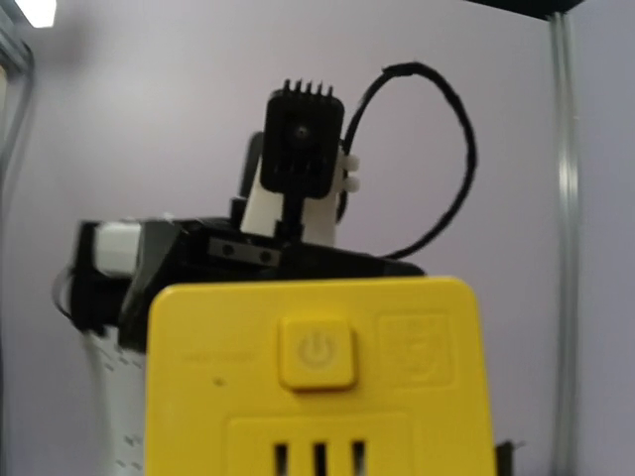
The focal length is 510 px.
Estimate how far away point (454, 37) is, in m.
0.892
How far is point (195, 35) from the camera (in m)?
0.785
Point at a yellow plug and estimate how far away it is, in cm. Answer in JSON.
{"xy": [349, 377], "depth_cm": 7.7}
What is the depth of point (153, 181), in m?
0.766
